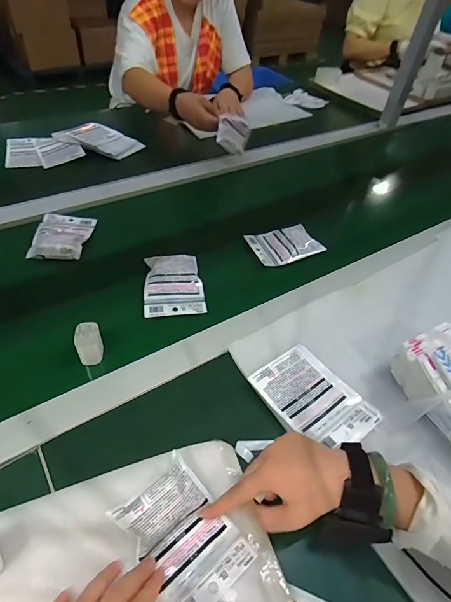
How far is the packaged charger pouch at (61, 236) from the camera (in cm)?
68.6
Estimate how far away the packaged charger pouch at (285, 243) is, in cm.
71.9
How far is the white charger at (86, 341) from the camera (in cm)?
51.7
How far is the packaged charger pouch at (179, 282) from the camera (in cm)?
62.1
